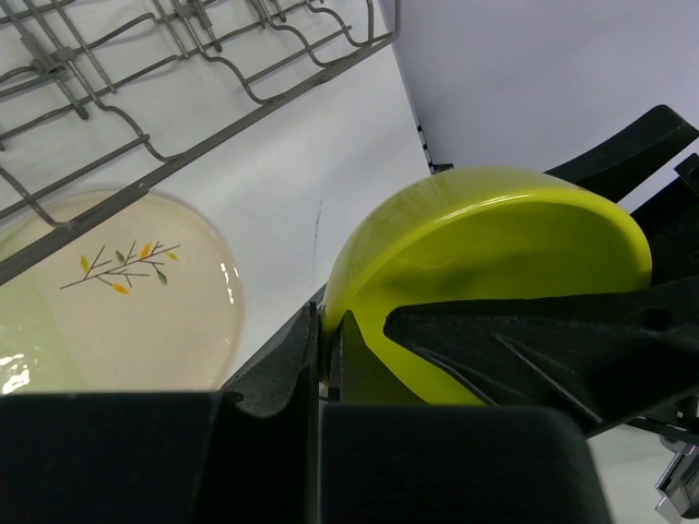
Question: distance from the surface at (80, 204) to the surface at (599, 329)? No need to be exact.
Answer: 34 centimetres

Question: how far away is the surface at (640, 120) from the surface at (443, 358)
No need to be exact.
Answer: 13 centimetres

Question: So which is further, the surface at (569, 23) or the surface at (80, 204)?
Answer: the surface at (569, 23)

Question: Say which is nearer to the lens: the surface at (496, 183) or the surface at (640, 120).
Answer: the surface at (496, 183)

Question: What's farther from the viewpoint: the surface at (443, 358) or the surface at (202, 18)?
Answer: the surface at (202, 18)

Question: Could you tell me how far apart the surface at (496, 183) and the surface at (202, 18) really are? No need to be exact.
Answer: 34 centimetres

